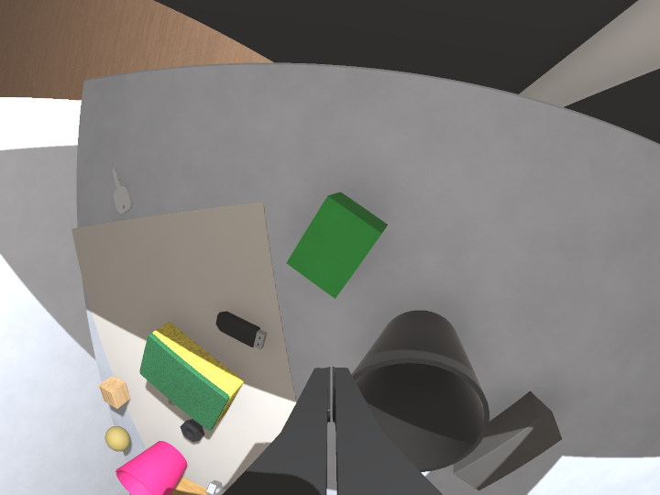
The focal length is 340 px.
**Question:** Is it the key at column 122, row 195 or the cup at column 423, row 392 that's closer to the camera?
**Answer:** The cup

**Question:** Identify the one closer to the camera: the cube at column 115, row 391 or the plug at column 241, row 330.
**Answer:** The plug

**Question:** distance from camera to point column 259, row 185? Use cm. A rough figure will do.
**Answer:** 26 centimeters

**Question:** Work out how far the nut at column 194, row 428 is from the camera's viewpoint. Use cm. A rough figure will do.
**Answer:** 35 centimeters

